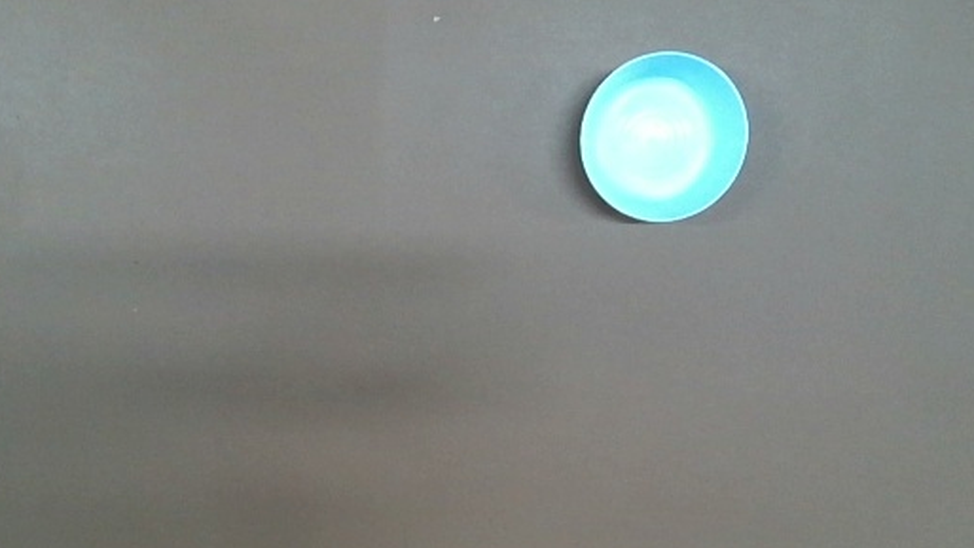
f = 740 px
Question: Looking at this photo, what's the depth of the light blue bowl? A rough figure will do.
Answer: 56 centimetres.

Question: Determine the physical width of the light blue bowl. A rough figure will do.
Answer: 12 centimetres.

